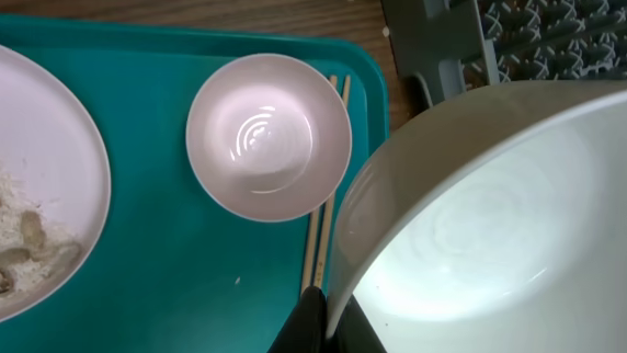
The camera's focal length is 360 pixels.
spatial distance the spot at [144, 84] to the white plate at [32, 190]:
10 centimetres
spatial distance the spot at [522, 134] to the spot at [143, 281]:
29 centimetres
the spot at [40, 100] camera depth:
25 centimetres
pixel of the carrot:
Carrot not found
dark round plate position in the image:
Not in the image
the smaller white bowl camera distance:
30 centimetres
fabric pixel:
Fabric not visible
